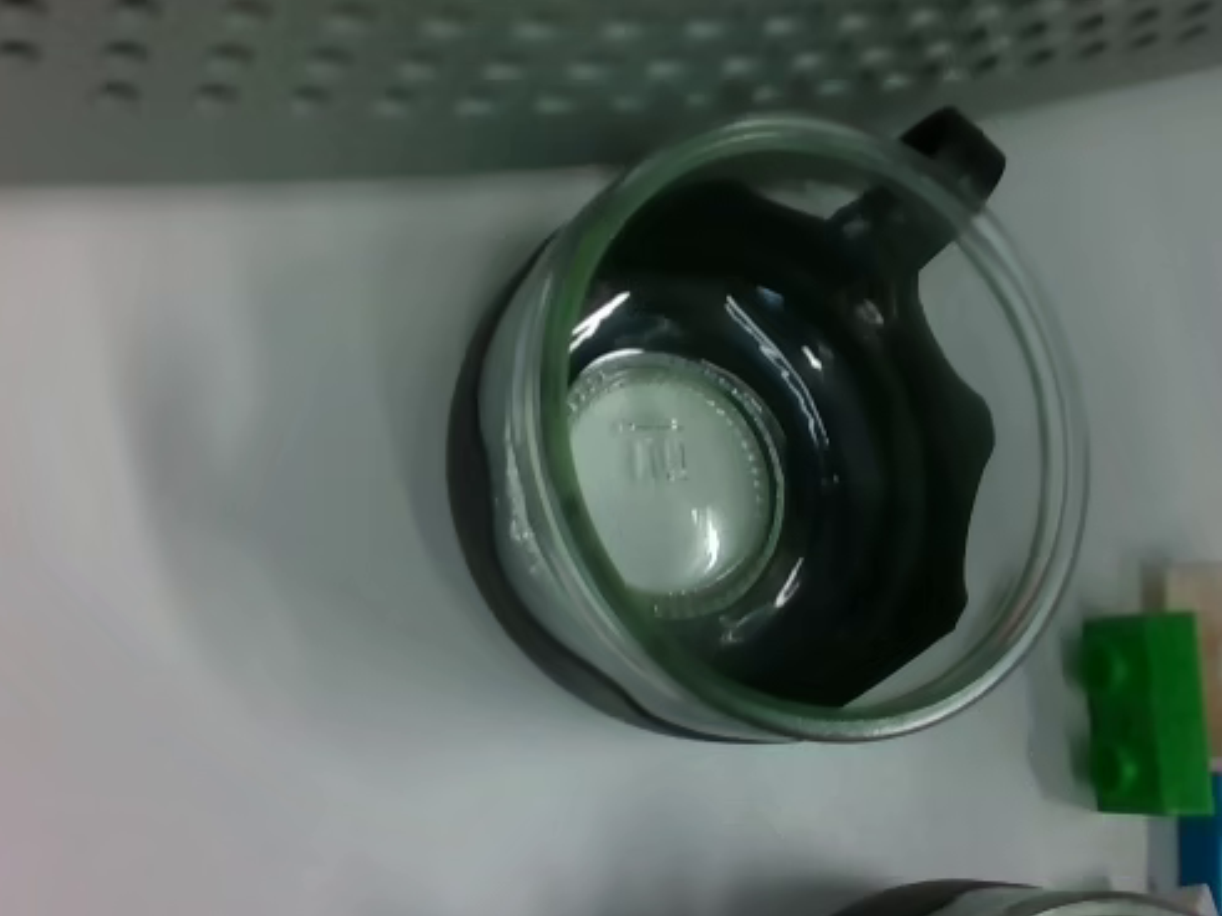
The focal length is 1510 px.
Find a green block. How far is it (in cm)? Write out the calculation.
Location: (1136, 660)
Opposite edges: (1136, 615), (1154, 813)
Size in pixels = sqrt((1154 - 1136)**2 + (813 - 615)**2) = 199 px
Real size ~ 3.0 cm
Distance = focal length * real size / size in pixels = 1510 * 3.0 / 199 = 22.8 cm
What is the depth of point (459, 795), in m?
0.20
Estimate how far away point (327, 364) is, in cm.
20.2
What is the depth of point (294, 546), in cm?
19.7
